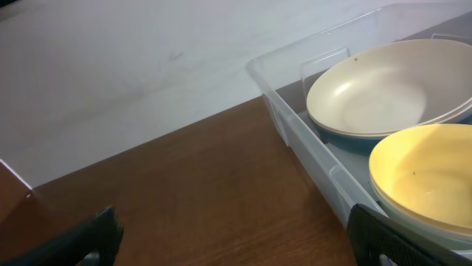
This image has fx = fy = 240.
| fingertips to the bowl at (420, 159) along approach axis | 14 centimetres |
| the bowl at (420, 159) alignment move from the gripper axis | 19 centimetres right and 6 centimetres down |
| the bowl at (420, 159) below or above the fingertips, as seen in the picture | above |
